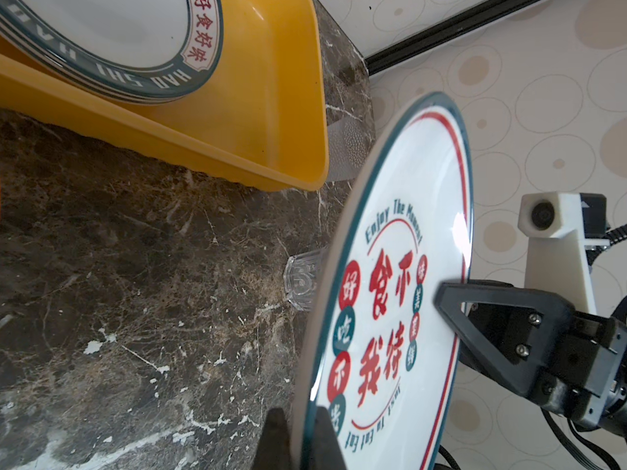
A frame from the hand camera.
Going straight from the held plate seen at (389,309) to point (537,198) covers 7 inches.
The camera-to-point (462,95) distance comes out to 29 inches.
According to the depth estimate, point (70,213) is 8 inches from the camera.
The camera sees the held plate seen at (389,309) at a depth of 6 inches.
